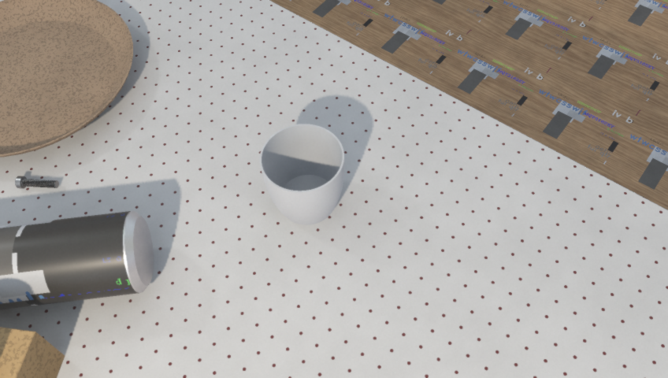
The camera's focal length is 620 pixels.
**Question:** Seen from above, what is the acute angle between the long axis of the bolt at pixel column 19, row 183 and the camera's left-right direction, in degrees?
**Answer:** 5

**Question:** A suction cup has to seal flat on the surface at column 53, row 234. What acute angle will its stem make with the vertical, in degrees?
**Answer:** 9

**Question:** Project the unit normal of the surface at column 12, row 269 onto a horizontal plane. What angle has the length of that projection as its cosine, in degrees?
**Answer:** 56

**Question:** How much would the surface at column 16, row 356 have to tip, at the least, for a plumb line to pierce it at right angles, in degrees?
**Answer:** 0

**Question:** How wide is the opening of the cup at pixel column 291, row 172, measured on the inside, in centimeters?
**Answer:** 5

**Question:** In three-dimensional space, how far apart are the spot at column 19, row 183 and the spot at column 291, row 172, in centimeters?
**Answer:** 20

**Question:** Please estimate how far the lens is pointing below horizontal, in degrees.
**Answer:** 57

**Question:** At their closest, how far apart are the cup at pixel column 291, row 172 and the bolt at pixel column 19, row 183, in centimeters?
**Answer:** 16

